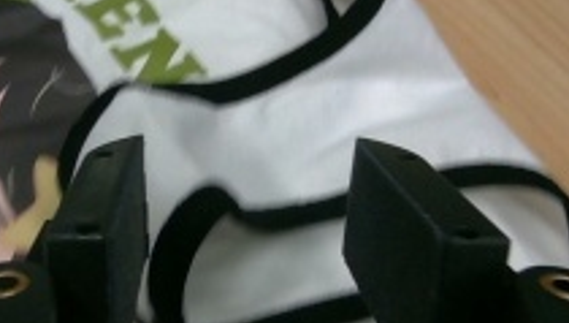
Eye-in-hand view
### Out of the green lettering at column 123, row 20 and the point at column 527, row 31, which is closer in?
the green lettering at column 123, row 20

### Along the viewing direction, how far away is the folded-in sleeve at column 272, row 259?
169 millimeters

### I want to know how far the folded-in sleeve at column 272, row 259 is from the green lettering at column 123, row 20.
95 millimeters

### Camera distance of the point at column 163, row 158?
168 millimeters

